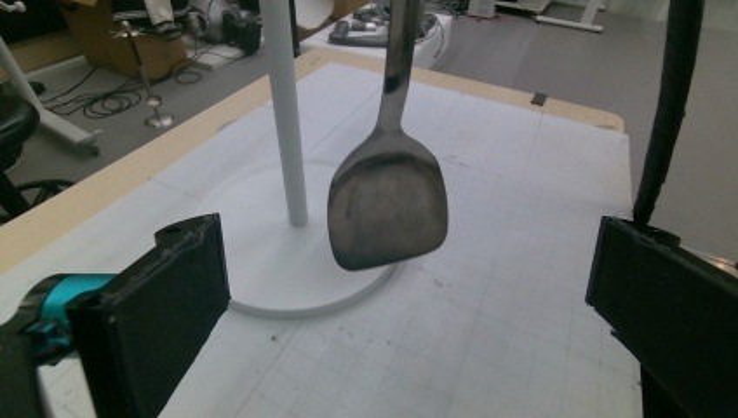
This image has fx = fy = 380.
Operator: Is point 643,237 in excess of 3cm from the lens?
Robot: Yes
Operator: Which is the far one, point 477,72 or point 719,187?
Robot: point 477,72
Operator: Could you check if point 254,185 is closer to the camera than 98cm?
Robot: Yes
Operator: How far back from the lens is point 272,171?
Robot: Close to 43.0cm.
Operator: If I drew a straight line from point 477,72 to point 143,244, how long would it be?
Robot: About 236.9cm, straight-line.
